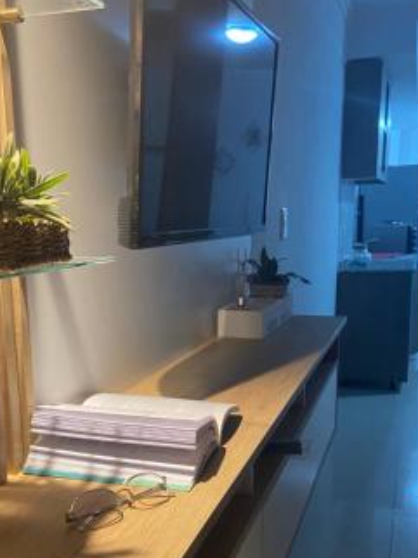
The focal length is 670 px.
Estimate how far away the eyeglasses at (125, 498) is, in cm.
98.2
